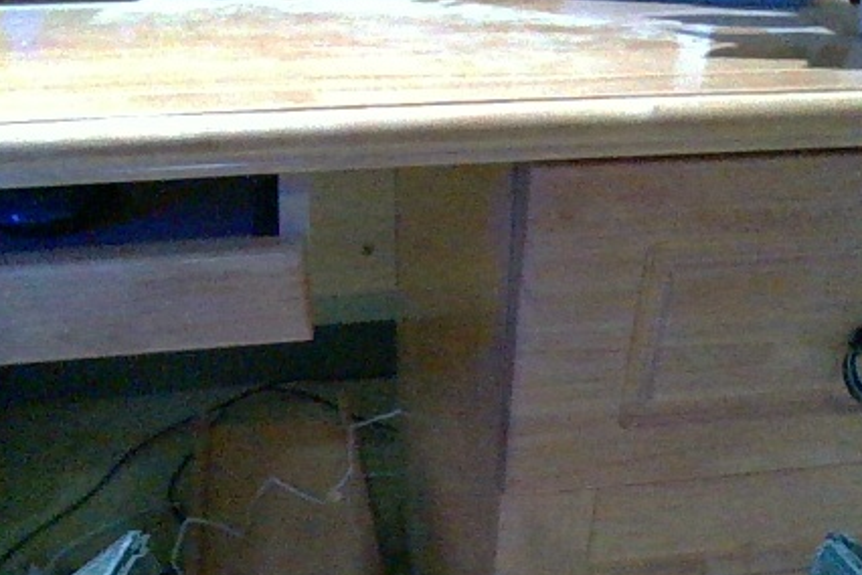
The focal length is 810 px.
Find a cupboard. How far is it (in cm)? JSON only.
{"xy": [735, 559], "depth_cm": 52.0}
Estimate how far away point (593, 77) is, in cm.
38.2
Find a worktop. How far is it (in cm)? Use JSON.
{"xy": [251, 81], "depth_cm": 38.4}
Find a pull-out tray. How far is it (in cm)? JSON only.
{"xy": [29, 304], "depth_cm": 34.7}
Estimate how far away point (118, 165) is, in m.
0.327
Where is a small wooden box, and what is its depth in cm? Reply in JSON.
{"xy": [280, 527], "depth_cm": 105.6}
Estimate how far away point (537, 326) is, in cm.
40.3
